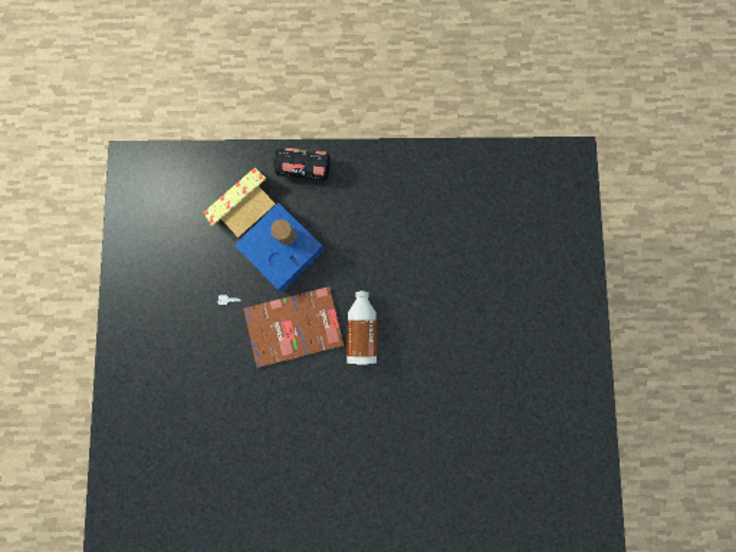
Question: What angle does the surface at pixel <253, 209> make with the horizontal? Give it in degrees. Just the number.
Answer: 1

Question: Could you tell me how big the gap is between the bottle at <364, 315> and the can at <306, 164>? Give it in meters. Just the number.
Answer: 0.275

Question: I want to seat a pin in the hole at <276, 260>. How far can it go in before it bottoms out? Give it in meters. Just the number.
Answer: 0.004

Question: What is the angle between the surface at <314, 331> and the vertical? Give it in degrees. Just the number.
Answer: 90

